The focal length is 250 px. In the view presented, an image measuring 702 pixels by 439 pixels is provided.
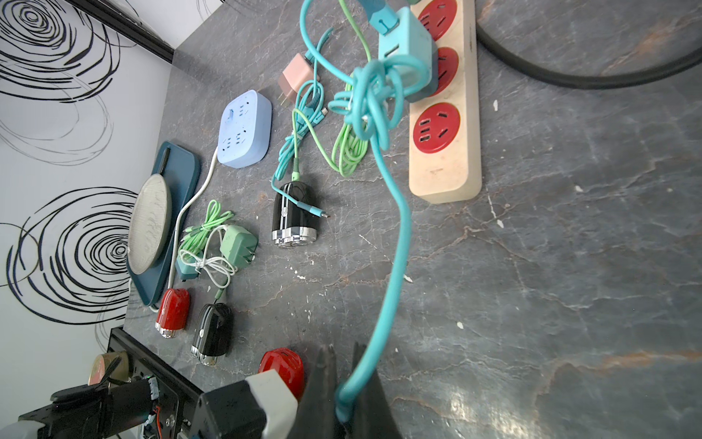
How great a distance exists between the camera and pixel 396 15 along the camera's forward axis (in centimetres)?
16.7

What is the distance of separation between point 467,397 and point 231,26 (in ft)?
2.19

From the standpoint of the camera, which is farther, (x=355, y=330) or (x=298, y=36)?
(x=298, y=36)

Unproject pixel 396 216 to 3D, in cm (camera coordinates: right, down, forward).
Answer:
(5.0, -0.2, 23.2)

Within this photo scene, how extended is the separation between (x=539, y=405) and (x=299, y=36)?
1.514ft

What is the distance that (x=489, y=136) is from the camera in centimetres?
19.7

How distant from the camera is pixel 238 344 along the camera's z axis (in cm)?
33.5

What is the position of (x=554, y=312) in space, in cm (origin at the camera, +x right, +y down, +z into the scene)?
(13.7, 5.7, 15.9)

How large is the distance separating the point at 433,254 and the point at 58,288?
809 millimetres

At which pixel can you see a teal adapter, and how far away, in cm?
[408, 49], 16.3 cm

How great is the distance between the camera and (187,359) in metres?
0.40

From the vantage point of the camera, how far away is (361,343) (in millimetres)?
231

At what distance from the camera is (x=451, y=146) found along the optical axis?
18.0cm

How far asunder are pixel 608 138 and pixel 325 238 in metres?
0.23

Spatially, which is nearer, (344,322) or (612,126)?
(612,126)

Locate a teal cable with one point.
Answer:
[395, 266]

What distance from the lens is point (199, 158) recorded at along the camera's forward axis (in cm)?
49.4

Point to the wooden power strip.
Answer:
[444,167]

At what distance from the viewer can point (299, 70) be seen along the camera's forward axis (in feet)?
1.02

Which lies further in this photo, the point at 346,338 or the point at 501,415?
the point at 346,338
